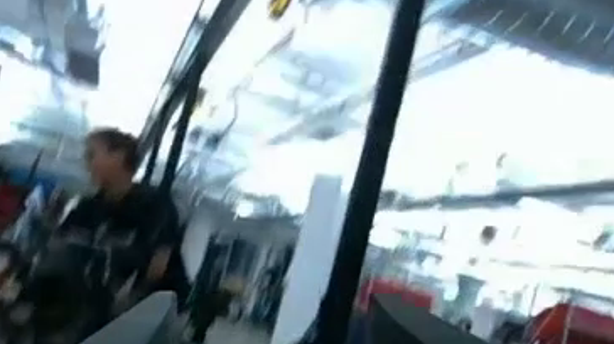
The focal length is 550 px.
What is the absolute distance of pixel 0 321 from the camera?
5.047 feet

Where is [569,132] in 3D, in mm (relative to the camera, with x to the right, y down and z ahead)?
(1838, -266, 4203)

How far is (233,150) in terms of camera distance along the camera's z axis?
15.823ft

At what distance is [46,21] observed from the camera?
401.8 cm

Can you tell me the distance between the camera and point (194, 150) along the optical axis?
4741 millimetres

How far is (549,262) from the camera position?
16.211 ft

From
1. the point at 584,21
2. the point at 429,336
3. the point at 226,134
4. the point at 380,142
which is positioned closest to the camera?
the point at 429,336

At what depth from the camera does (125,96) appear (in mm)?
4580

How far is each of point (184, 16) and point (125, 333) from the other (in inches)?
152.91

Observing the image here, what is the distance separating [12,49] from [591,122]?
14.462 feet

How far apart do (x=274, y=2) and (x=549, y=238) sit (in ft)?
10.495

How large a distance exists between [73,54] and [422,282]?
3.421 metres

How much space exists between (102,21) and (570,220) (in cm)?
413.5

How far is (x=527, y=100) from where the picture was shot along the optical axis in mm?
3977

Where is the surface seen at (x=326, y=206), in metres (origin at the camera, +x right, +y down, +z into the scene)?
(0.120, 0.239, 3.751)

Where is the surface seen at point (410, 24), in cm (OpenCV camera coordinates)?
(14.6, -21.2, 84.6)

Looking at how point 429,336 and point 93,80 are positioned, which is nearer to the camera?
point 429,336

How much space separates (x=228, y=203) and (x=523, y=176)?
2527 mm

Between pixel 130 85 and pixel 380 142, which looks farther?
pixel 130 85

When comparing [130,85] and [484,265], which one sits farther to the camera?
[484,265]

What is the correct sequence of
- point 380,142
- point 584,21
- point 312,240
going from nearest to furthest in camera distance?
1. point 380,142
2. point 584,21
3. point 312,240

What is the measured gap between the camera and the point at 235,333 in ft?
14.793

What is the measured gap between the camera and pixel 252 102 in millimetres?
4856
